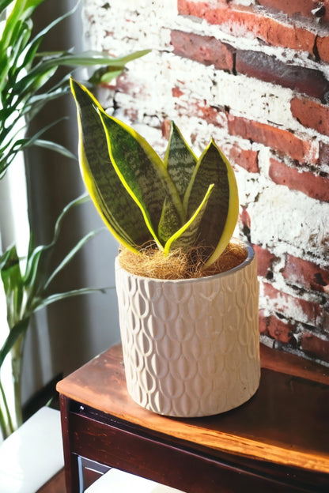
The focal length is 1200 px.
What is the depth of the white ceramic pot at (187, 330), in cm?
135.7
